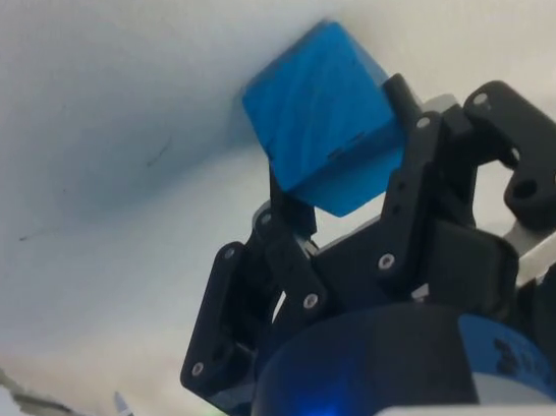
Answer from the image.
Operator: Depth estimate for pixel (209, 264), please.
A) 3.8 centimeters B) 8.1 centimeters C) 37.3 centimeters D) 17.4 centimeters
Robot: C)
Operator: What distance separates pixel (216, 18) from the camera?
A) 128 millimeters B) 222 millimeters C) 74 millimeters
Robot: B)
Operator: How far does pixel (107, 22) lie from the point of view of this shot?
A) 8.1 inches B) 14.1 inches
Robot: A)
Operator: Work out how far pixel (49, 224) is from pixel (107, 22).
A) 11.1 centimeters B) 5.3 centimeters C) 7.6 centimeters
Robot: A)
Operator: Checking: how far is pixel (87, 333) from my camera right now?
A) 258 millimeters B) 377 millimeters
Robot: B)
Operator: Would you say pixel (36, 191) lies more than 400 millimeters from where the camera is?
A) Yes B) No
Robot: B)
